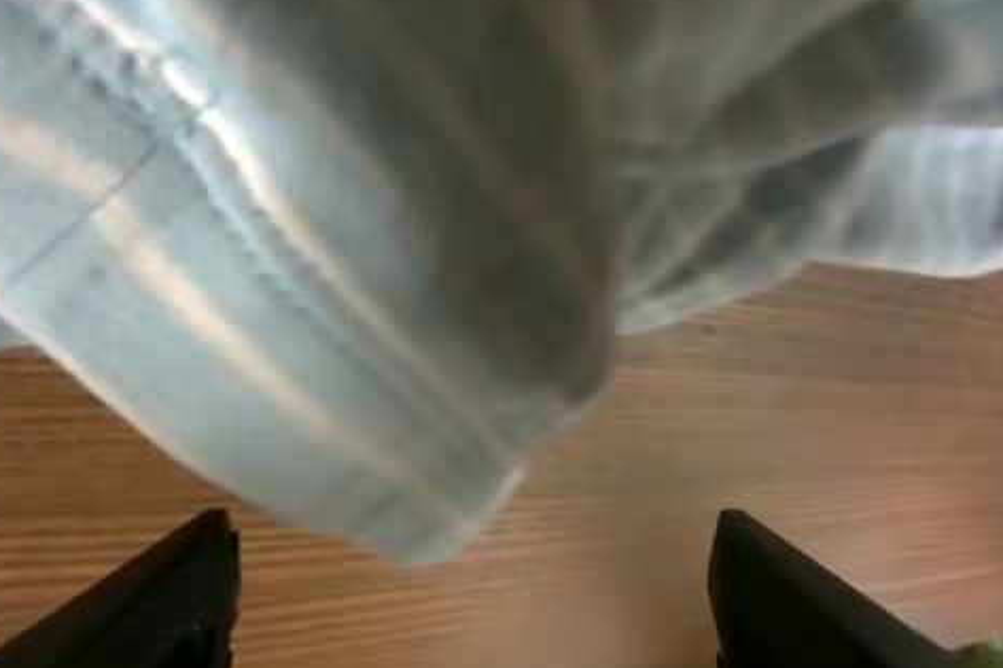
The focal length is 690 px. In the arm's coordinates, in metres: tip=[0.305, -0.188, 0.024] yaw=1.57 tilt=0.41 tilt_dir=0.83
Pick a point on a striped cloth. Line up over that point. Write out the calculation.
Striped cloth: at (306, 164)
Going straight down, the gripper lands at: (467, 522)
Error right in the picture ≈ -0.013 m
Error up in the picture ≈ 0.058 m
Picture right, in the arm's axes = (cos(yaw), sin(yaw)) = (cos(1.57), sin(1.57)) = (0.001, 1.000)
Picture up, in the arm's axes = (-sin(yaw), cos(yaw)) = (-1.000, 0.001)
Move = error right × picture right + error up × picture up = -0.013 × (0.001, 1.000) + 0.058 × (-1.000, 0.001) = (-0.058, -0.013) m
New position = tip + move = (0.305, -0.188) + (-0.058, -0.013) = (0.247, -0.201) m
Distance to move = √((-0.058)² + (-0.013)²) = 0.059 m
Lined up before moving (within 0.02 m)? 0.059 ≥ 0.02, so no
